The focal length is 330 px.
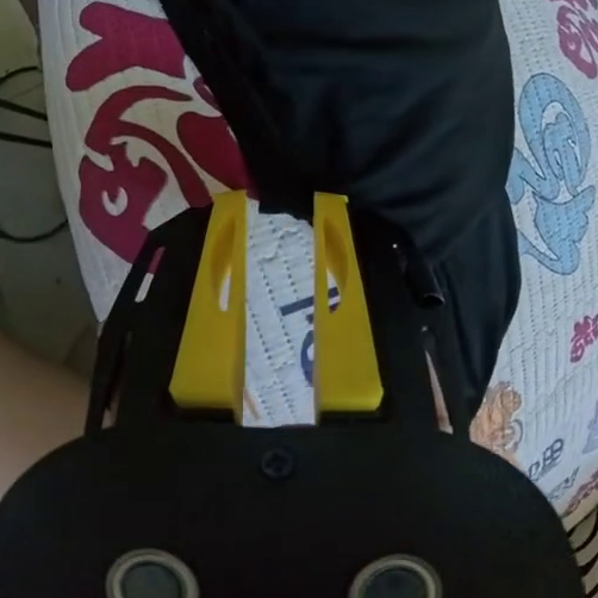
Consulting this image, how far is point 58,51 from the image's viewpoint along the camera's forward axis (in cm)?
12.4

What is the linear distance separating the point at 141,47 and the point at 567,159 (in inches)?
11.31

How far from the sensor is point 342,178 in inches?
5.68

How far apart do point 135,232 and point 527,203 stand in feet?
0.778

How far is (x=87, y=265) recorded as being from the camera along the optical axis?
16.4 centimetres

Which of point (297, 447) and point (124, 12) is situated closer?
point (297, 447)

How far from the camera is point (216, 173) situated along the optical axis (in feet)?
0.495

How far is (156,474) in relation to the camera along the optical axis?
50 millimetres

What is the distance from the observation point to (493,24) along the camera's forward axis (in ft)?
0.449

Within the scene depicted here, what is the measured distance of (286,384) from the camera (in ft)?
0.619

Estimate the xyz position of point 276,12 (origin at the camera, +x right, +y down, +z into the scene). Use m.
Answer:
(-0.010, -0.139, 0.124)

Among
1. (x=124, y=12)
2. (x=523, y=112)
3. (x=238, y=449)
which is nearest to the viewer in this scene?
(x=238, y=449)

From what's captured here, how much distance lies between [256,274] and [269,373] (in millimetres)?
56

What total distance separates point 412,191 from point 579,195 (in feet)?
0.530

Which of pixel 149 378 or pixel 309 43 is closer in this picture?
pixel 149 378

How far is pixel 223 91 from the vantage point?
137 millimetres

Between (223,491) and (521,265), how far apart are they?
0.221 m

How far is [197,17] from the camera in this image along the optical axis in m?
0.122

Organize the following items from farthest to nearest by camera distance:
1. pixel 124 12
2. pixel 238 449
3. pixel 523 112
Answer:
pixel 523 112, pixel 124 12, pixel 238 449

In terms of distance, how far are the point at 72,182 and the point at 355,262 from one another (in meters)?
0.160

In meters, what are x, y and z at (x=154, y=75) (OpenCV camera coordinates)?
(-0.075, -0.109, 0.132)

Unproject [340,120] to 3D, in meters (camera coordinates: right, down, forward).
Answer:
(0.020, -0.082, 0.140)
